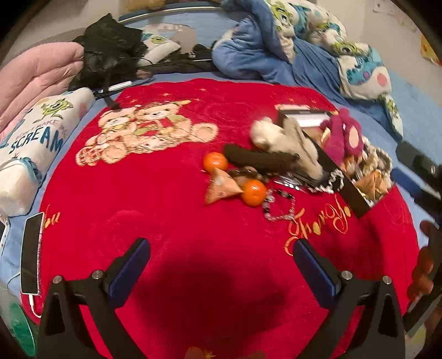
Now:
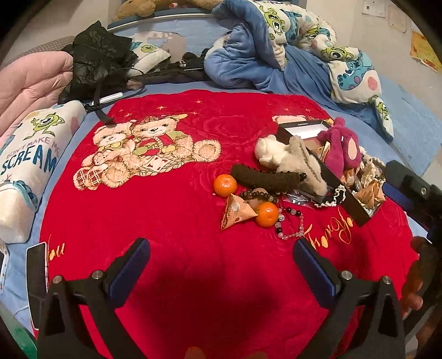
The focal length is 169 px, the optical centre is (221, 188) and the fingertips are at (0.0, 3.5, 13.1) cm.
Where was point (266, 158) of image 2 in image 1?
[260, 139]
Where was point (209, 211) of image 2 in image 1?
[196, 186]
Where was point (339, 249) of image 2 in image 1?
[332, 238]
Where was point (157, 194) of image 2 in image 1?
[149, 169]
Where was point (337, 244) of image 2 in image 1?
[331, 232]
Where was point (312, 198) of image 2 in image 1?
[307, 182]
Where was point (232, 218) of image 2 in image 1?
[215, 192]
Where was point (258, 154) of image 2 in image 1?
[253, 135]
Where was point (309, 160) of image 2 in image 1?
[304, 143]
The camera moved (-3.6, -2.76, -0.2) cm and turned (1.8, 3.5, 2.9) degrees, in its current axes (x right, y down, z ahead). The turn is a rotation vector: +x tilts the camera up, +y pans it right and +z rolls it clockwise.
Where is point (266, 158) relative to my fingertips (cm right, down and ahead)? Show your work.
In image 1: (260, 139)
Lens distortion: small
Without the rotation = (260, 139) rotated by (-1.8, -3.5, -2.9) degrees = (247, 144)
Disparity in x = 247 − 266 = -19 px
Pixels from centre = 247 − 221 = 26 px
Depth = (focal length × move right − pixels from centre × move ahead) / disparity = (169 × (-3.6) − 26 × (-0.2)) / (-19) = (-608.4 − (-5.2)) / (-19) = -603.2 / (-19) = 31.7 cm
Right of the camera ≈ 8.7 cm
Down from the camera ≈ -6.0 cm
From the fingertips = (right, down, depth) − fingertips = (8.7, -6.0, 31.7) − (0.0, 3.5, 13.1) = (8.7, -9.5, 18.6) cm
Between the fingers? no
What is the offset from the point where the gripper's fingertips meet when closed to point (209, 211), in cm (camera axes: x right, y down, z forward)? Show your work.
In image 1: (196, 186)
Lens distortion: small
Without the rotation = (196, 186) rotated by (-1.8, -3.5, -2.9) degrees = (185, 193)
Disparity in x = 185 − 209 = -24 px
Pixels from centre = 185 − 221 = -36 px
Depth = (focal length × move right − pixels from centre × move ahead) / disparity = (169 × (-3.6) − (-36) × (-0.2)) / (-24) = (-608.4 − 7.2) / (-24) = -615.6 / (-24) = 25.7 cm
Right of the camera = (x − centre x) × depth / focal length = (209 − 221) × 25.7 / 169 = -1.8 cm
Down from the camera = (y − centre y) × depth / focal length = (211 − 188) × 25.7 / 169 = 3.5 cm
From the fingertips = (right, down, depth) − fingertips = (-1.8, 3.5, 25.7) − (0.0, 3.5, 13.1) = (-1.8, 0.0, 12.6) cm
Between the fingers? no
